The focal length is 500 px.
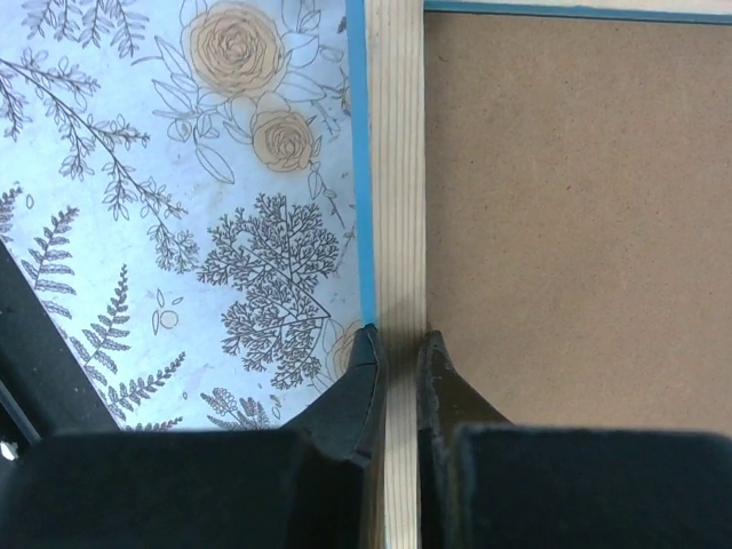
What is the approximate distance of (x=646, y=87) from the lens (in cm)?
15.6

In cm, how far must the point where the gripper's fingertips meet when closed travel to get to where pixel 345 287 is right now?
8.3

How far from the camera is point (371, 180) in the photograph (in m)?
0.126

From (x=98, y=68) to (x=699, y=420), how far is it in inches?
11.30

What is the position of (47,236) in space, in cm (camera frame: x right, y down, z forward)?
(-12.4, -1.5, 20.3)

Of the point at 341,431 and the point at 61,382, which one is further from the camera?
the point at 61,382

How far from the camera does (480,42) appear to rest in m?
0.147

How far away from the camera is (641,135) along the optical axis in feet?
0.527

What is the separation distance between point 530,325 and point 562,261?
1.01 inches

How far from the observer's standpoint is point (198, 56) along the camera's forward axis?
210 mm

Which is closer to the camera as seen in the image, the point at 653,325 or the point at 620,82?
the point at 620,82

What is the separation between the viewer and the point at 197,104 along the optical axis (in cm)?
21.1

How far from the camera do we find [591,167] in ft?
0.530

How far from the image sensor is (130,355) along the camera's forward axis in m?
0.212

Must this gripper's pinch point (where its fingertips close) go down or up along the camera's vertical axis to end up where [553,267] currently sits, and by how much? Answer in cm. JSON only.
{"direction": "up", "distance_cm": 2.3}

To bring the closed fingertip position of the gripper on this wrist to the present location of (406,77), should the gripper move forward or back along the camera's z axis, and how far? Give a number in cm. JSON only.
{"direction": "back", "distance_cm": 2.7}

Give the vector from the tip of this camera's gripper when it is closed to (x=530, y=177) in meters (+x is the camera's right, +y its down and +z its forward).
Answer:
(0.043, -0.052, 0.012)

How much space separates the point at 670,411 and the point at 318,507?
20.8 centimetres

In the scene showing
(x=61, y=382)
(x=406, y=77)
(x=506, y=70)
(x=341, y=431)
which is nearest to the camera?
(x=341, y=431)

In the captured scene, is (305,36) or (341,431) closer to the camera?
(341,431)

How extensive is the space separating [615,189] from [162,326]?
0.608 ft

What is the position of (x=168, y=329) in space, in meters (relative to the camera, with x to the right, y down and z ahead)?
(-0.082, 0.023, 0.214)

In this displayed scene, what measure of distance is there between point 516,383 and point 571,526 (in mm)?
160

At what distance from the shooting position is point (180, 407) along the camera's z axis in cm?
21.7

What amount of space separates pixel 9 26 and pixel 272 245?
12.5 centimetres

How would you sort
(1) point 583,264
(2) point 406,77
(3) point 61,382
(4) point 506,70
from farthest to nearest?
(3) point 61,382, (1) point 583,264, (4) point 506,70, (2) point 406,77

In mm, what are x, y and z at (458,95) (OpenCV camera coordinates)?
(28, -55, 150)
